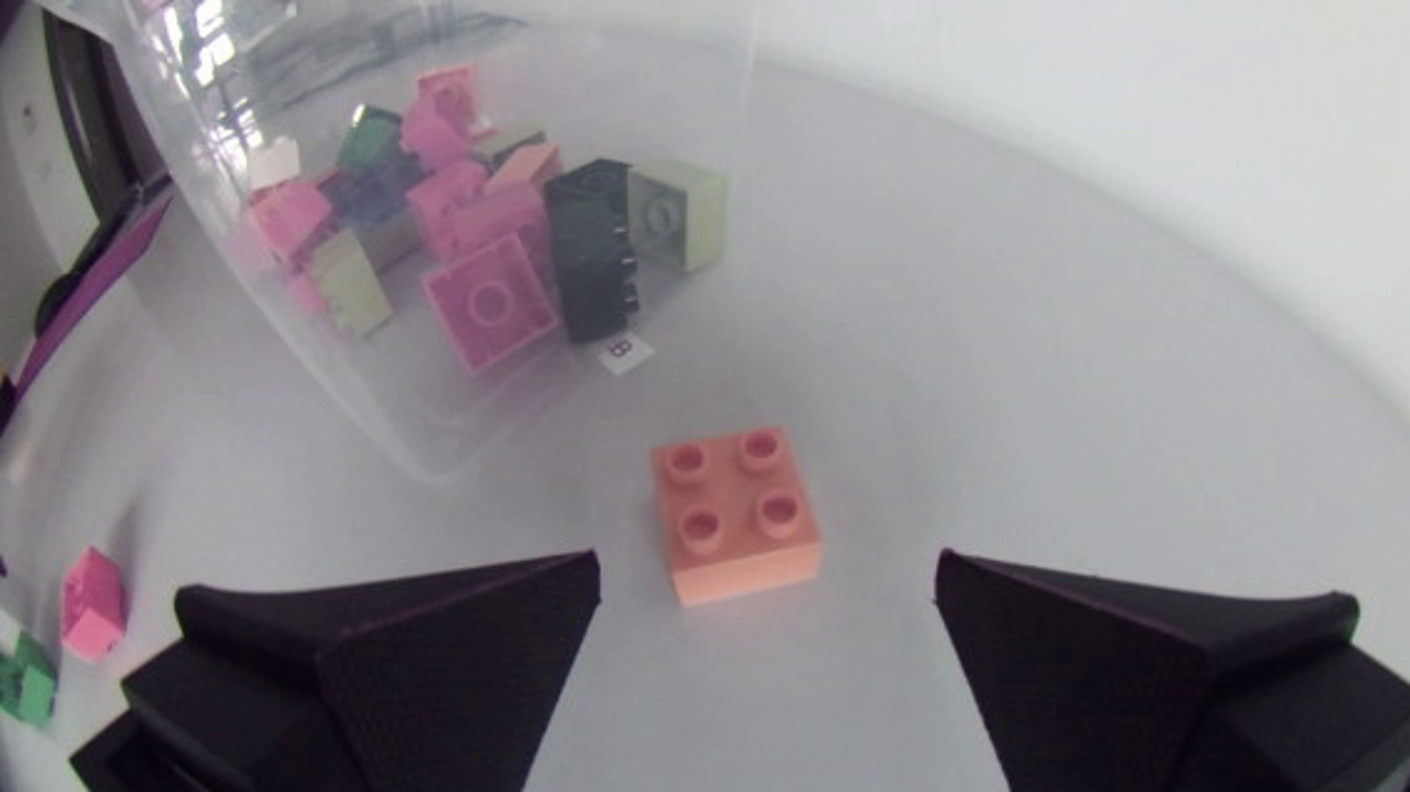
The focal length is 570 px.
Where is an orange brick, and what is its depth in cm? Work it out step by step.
Position in the image: (728, 514)
Endpoints: (720, 436), (751, 590)
Apparent size = sqrt((751 - 720)^2 + (590 - 436)^2) = 157 px
True size ≈ 3.5 cm
Depth = focal length * true size / apparent size = 570 * 3.5 / 157 = 12.7 cm
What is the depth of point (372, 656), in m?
0.045
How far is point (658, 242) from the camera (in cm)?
18.0
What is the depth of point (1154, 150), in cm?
23.9
